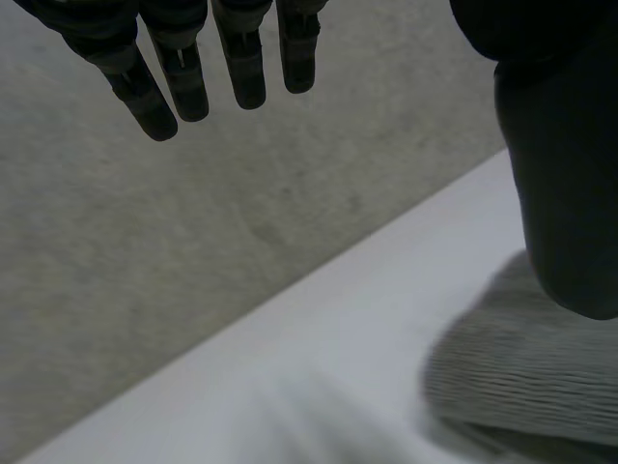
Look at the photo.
The surface at <77, 388>: less than 0.39 meters from camera? Reply YES or NO. NO
The surface at <100, 128>: less than 1 meter from camera? Reply YES or NO. YES
The surface at <199, 164>: less than 0.4 meters from camera? Reply YES or NO. NO
The surface at <263, 164>: less than 0.4 meters from camera? Reply YES or NO. NO
The surface at <127, 170>: less than 1.1 meters from camera? Reply YES or NO. YES
